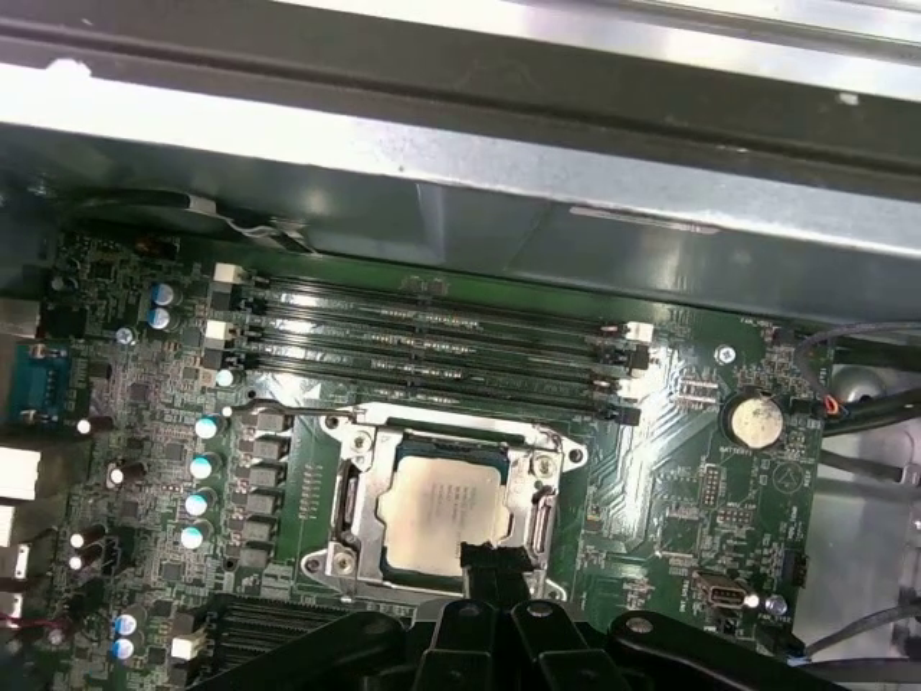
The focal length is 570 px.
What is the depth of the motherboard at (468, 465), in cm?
22.4
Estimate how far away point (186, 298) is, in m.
0.22
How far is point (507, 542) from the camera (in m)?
0.21
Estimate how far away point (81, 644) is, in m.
0.22
